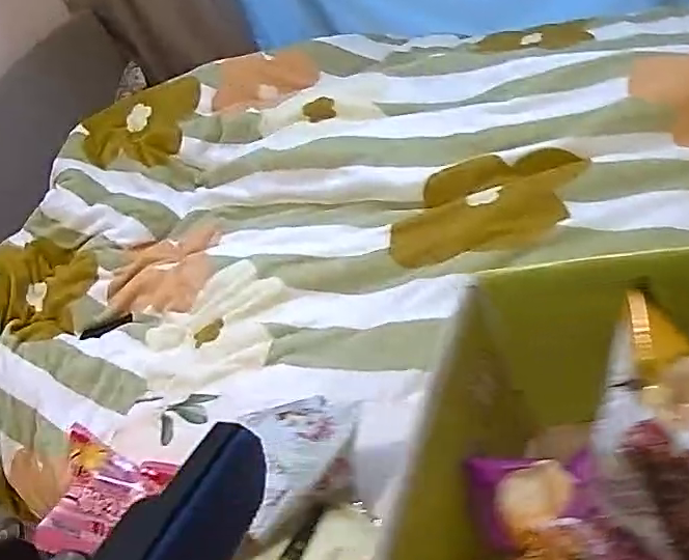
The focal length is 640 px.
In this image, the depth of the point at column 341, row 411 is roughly 16.1 inches.
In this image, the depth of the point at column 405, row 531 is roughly 10.7 inches.
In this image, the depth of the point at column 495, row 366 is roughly 13.9 inches.
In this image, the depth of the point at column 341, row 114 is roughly 44.3 inches.
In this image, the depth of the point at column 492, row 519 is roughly 12.0 inches.
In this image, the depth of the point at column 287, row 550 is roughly 15.5 inches.
